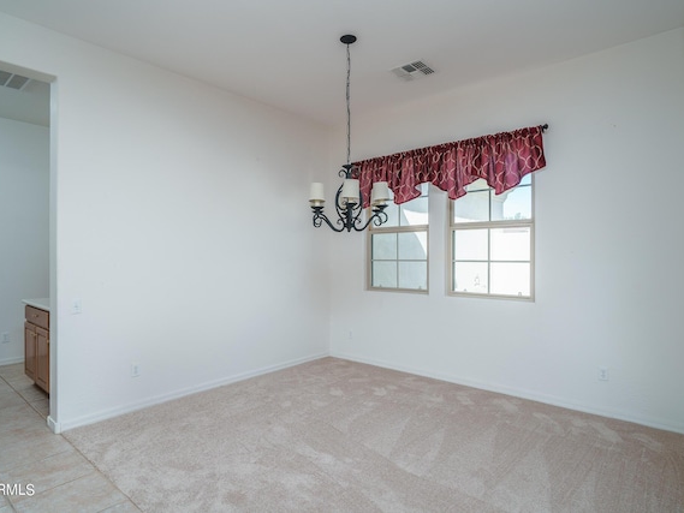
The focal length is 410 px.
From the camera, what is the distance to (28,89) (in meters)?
3.86

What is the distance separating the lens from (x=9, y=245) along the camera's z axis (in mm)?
4909

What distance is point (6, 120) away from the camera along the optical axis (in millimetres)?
4847

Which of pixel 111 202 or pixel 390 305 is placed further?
pixel 390 305

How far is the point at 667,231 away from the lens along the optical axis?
10.4 feet

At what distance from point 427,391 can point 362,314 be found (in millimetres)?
1372

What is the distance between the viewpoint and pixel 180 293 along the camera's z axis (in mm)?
3826

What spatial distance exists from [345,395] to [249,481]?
1552mm

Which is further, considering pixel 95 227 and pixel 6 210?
pixel 6 210

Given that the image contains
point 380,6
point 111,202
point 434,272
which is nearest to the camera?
point 380,6

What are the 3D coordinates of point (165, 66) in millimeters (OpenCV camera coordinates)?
(-1602, -1721, 3658)

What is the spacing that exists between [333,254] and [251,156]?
1.67 metres

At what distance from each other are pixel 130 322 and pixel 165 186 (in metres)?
1.25

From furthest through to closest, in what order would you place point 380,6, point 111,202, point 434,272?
point 434,272
point 111,202
point 380,6

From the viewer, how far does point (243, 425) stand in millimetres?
3148

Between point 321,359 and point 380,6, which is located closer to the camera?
point 380,6

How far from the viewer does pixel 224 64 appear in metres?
3.62

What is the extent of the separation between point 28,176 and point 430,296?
16.9ft

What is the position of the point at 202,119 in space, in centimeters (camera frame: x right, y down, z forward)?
(-138, -136, 401)

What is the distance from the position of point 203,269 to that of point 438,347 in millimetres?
2571

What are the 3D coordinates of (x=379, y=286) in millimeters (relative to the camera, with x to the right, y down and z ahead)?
(455, 368, 5008)

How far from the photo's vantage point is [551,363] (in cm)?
367

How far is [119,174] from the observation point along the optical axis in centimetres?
340
